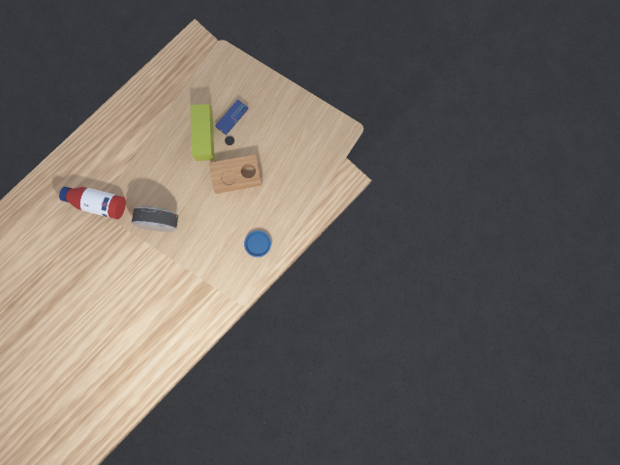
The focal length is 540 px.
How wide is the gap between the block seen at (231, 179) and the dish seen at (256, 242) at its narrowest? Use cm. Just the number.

9.2

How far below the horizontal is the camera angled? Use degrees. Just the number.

81

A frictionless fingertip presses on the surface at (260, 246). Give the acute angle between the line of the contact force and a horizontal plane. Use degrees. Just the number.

89

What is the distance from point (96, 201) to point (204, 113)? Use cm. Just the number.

27.3

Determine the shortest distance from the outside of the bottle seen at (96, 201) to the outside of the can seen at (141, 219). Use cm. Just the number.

3.6

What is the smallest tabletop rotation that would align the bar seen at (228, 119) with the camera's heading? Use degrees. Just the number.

38

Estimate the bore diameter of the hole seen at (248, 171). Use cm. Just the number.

3.0

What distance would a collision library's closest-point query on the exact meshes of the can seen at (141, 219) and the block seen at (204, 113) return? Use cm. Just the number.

12.0

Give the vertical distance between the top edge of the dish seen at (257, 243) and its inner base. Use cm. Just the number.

0.8

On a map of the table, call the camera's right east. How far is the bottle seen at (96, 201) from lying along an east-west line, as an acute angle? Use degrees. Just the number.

14

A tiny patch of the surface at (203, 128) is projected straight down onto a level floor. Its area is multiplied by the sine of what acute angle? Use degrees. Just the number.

90

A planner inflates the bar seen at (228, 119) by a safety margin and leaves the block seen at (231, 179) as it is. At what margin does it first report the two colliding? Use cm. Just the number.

5.9

